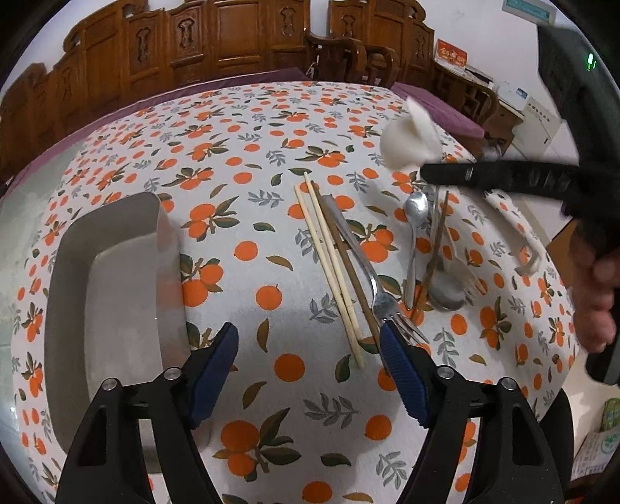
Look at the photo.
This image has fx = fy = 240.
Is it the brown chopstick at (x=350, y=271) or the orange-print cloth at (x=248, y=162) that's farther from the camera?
The orange-print cloth.
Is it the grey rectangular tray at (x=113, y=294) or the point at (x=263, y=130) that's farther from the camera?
The point at (x=263, y=130).
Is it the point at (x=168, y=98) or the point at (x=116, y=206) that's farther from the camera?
The point at (x=168, y=98).
